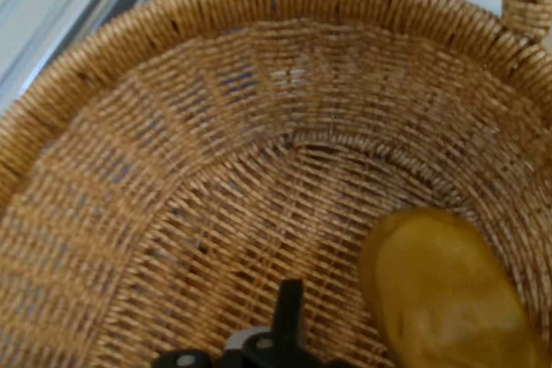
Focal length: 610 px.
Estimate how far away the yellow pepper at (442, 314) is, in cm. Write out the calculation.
Actual size ≈ 5.2 cm
Edges: (386, 343), (510, 281)
Size in the image = √((510 − 386)² + (343 − 281)²) = 139 px
Distance = focal length × actual size ÷ size in the image = 610 × 5.2 ÷ 139 = 22.8 cm
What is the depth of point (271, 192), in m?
0.290
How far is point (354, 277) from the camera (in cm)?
27.2
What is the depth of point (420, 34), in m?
0.238
